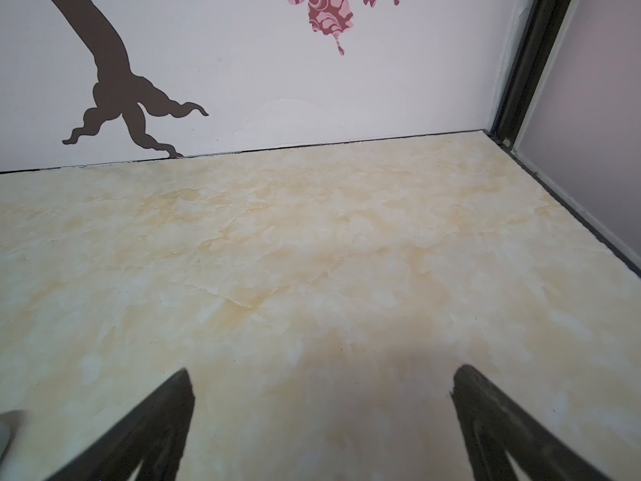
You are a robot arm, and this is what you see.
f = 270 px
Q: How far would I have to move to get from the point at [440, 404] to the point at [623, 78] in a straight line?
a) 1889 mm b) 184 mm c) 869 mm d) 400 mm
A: d
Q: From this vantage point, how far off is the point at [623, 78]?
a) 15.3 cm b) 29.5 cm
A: b
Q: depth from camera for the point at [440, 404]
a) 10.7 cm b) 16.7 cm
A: b
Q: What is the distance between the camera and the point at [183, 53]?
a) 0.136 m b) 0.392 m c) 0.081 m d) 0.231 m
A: b
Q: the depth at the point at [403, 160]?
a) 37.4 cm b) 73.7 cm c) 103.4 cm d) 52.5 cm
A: a
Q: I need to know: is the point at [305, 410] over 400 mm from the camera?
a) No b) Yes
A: a
